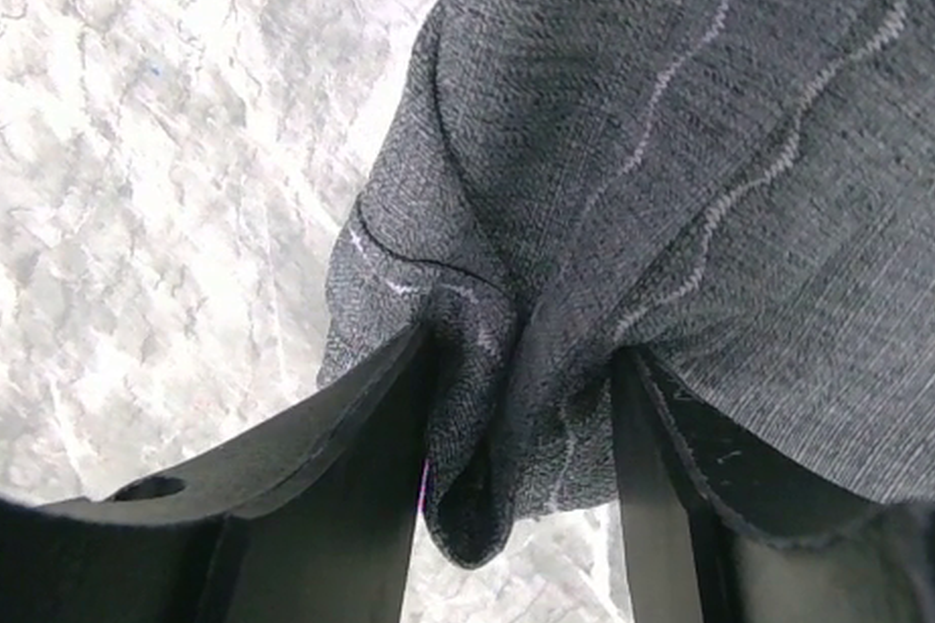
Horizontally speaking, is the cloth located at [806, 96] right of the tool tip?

yes

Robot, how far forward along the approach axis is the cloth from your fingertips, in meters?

0.016

